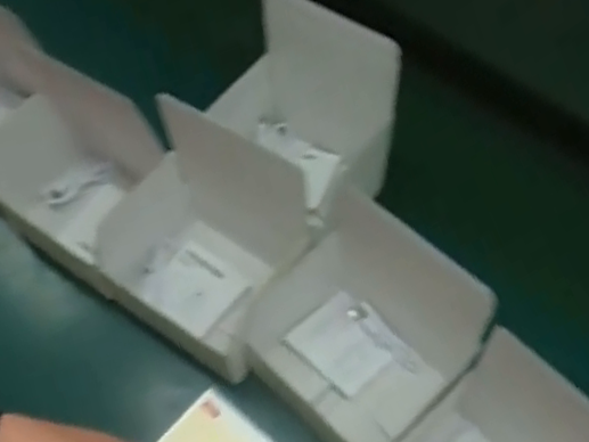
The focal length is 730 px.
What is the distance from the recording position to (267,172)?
57.7 centimetres

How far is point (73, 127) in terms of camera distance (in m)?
0.709

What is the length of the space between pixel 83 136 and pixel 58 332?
218 mm

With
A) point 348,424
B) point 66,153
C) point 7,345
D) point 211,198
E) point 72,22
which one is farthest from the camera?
point 72,22

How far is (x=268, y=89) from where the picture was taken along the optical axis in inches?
28.29

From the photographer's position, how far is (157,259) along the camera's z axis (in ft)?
2.301

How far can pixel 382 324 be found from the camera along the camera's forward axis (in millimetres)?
656

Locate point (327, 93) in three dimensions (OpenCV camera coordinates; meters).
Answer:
(0.032, -0.125, 0.712)

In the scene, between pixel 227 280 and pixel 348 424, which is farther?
pixel 227 280

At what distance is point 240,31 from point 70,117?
0.728 m

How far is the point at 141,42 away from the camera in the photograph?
4.383 feet

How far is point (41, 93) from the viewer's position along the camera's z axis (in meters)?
0.677

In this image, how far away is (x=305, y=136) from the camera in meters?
0.759

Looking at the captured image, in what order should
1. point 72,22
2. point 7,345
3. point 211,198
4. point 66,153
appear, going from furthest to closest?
point 72,22 > point 7,345 > point 66,153 > point 211,198

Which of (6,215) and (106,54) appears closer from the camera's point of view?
(6,215)

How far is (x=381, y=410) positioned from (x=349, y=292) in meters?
0.108

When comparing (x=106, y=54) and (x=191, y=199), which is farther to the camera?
(x=106, y=54)

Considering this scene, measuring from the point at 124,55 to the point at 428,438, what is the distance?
99.2 centimetres

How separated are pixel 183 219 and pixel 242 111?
0.420 feet

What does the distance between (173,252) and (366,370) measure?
214mm

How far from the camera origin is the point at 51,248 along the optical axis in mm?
686

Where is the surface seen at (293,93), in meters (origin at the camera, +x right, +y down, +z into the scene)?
(-0.001, -0.126, 0.721)

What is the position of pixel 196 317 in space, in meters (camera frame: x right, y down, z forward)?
(-0.089, 0.088, 0.666)
